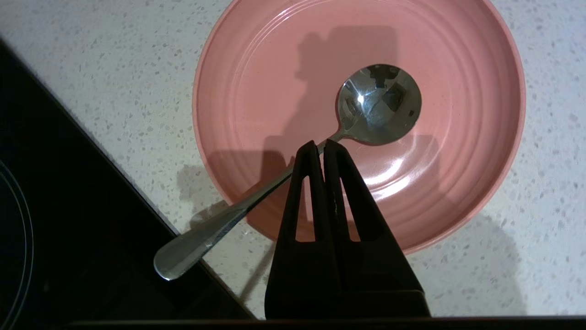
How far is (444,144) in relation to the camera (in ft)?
0.617

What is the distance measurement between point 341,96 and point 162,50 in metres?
0.143

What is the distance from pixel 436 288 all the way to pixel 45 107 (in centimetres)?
31.8

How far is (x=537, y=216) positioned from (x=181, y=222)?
0.762 feet

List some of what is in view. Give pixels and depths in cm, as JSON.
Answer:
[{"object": "speckled white countertop", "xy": [545, 151], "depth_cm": 18.5}]

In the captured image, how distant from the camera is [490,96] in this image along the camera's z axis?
18.0cm

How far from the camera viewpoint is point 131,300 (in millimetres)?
200

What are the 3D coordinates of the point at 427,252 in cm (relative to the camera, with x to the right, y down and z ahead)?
(8.6, 5.3, 18.7)

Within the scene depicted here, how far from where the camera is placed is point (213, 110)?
197 mm

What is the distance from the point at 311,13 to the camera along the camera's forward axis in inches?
8.07

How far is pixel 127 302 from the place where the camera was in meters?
0.201

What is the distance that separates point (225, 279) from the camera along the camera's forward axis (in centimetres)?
20.2

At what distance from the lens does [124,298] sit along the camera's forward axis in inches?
7.92

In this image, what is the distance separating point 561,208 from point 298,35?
0.201 meters

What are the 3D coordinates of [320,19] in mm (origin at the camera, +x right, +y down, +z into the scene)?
(19, -103, 205)
